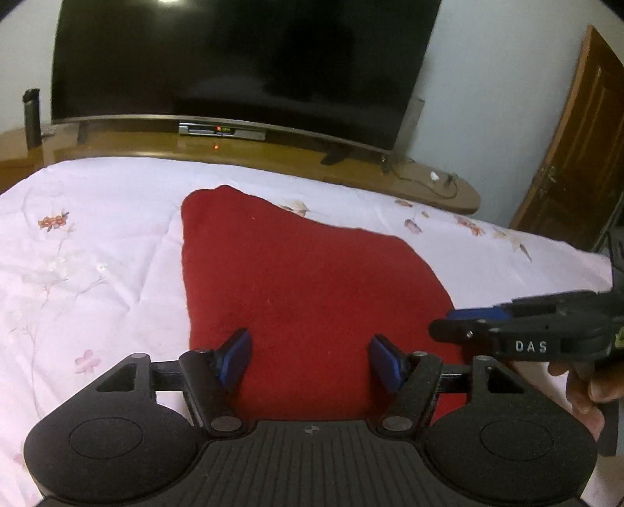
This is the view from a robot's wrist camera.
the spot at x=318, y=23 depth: 598 millimeters
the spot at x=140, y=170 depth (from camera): 376 millimeters
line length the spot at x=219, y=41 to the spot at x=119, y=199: 623 millimeters
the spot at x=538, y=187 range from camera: 1196 millimeters
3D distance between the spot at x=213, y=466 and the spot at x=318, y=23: 913 millimeters
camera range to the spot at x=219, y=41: 604 millimeters
